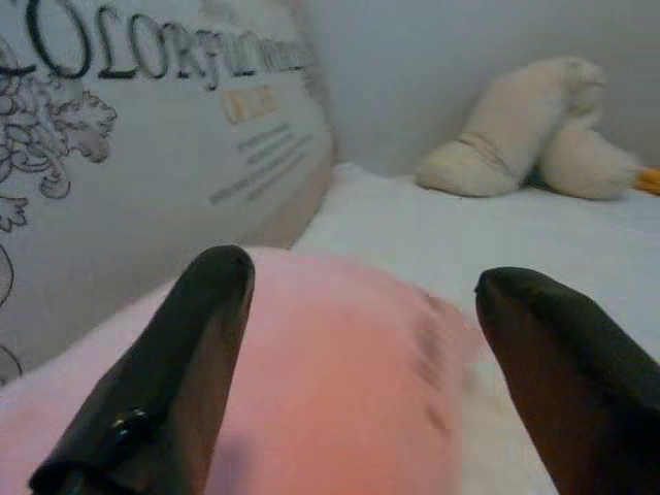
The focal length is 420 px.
Estimate how far from the lens the cream plush toy at pixel <527, 130> is. Answer in inches. Just the number. -> 33.9
what is distance of pixel <80, 136> to the camera
Answer in inches. Just the number. -> 11.4
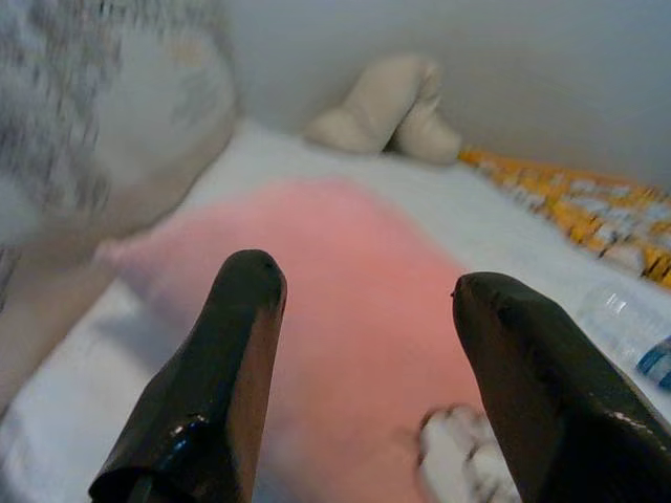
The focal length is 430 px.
Estimate how far from the lens pixel <197, 71> is. Answer in inches. Just the number. -> 31.7
what is distance of pixel <204, 18> to the camera
Answer in inches. Just the number. -> 36.8
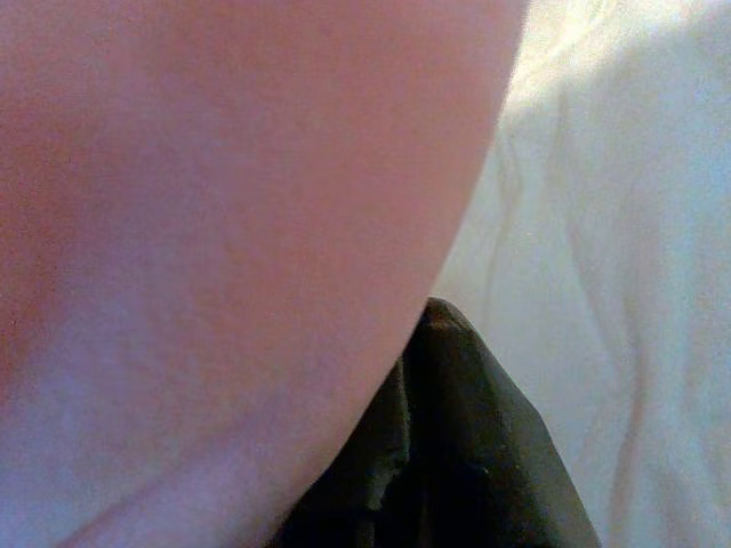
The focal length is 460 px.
Estimate how far from the lens pixel <635, 384> is. Answer in inches. Just the number. -> 6.2
what is distance of pixel <620, 32> to the camera
Answer in inches. Just the number. -> 9.4
